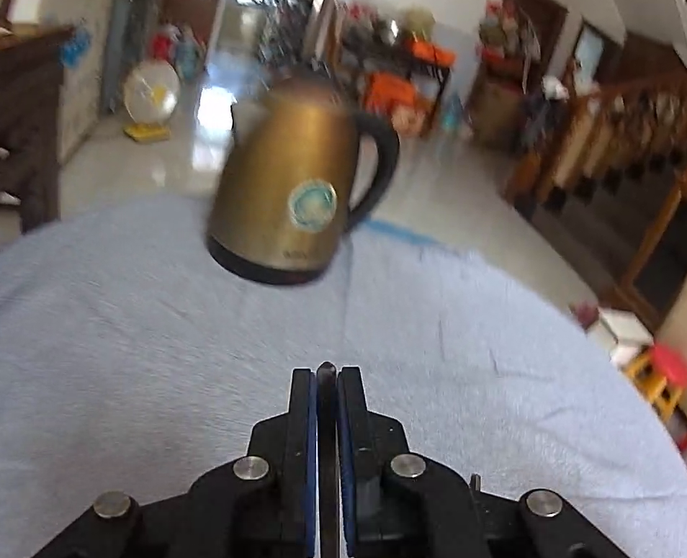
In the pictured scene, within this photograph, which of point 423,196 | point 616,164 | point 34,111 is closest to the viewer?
point 34,111

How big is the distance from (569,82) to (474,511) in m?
3.359

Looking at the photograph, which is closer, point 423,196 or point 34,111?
point 34,111

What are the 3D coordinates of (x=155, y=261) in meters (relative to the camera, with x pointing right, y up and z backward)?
(-0.207, 0.018, -0.455)

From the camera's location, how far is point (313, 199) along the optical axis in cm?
44.6

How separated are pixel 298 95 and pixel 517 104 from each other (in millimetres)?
4791

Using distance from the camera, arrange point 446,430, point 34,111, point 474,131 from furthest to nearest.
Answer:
point 474,131
point 34,111
point 446,430

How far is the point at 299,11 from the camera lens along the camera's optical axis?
401.1 cm

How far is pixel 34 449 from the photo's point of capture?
24.0 centimetres

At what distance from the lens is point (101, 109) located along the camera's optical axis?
2229mm

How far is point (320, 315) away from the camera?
46.9 centimetres

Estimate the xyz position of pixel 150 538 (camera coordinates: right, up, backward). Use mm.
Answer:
(-32, -44, -60)

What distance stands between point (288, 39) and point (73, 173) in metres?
3.332

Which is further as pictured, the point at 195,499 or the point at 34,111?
the point at 34,111

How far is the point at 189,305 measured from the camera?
41.6cm

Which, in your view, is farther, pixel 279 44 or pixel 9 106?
pixel 279 44

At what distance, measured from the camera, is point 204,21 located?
142.89 inches

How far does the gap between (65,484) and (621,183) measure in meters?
3.800

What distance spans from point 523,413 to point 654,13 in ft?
19.409

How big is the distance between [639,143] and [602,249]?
4.291 feet

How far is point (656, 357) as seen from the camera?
1492 mm

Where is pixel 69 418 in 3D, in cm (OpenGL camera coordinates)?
(-20.3, -10.6, -27.2)

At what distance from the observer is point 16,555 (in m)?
0.175
